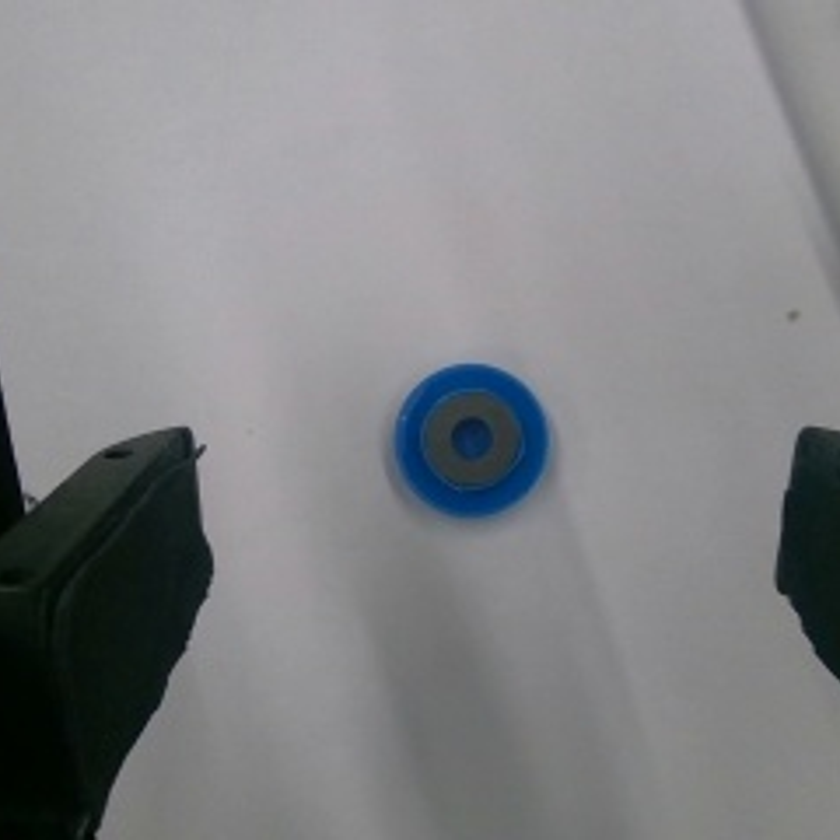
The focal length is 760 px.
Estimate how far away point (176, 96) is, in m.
0.17
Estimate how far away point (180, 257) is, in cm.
16.1
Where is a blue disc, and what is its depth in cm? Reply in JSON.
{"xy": [470, 435], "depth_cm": 14.7}
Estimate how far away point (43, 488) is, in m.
0.16
